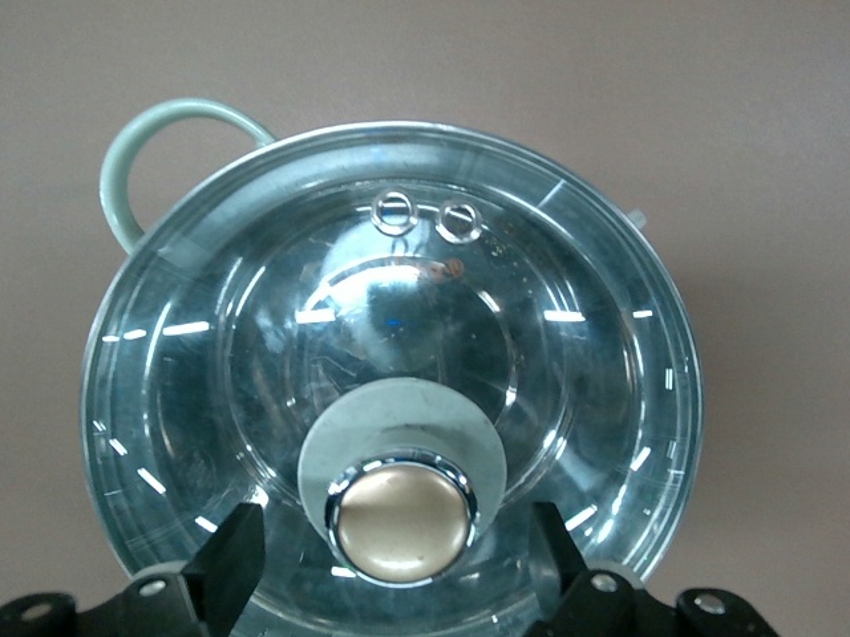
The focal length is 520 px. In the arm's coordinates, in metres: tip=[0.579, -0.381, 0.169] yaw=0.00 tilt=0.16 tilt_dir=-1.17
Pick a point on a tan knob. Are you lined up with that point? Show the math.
Tan knob: pixel (401, 520)
Going straight down, the gripper lands at: (396, 518)
Error right in the image: about 0.002 m
Error up in the image: about 0.008 m
Image right, in the arm's axes = (cos(yaw), sin(yaw)) = (cos(0.00), sin(0.00)) = (1.000, 0.000)
Image up, in the arm's axes = (-sin(yaw), cos(yaw)) = (0.000, 1.000)
Move = error right * image right + error up * image up = 0.002 * (1.000, 0.000) + 0.008 * (0.000, 1.000) = (0.002, 0.008) m
Goal = tip + move = (0.579, -0.381) + (0.002, 0.008) = (0.581, -0.373) m
Distance to move = sqrt(0.002^2 + 0.008^2) = 0.008 m
Lined up (within 0.02 m)? 0.008 < 0.02, so yes
